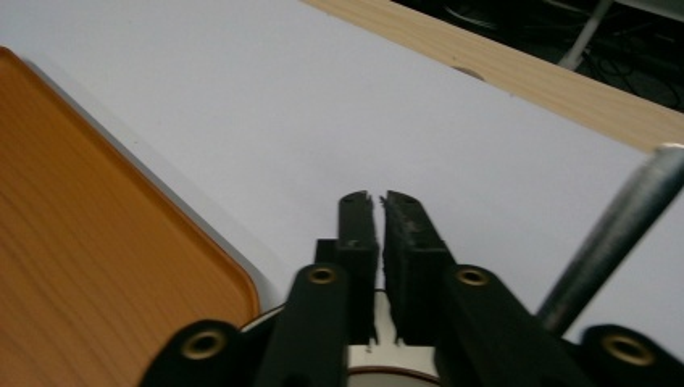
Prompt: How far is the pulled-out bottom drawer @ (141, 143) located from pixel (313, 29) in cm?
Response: No pulled-out bottom drawer in view, so I can't say.

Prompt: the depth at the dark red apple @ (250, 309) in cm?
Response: I can't see the dark red apple here.

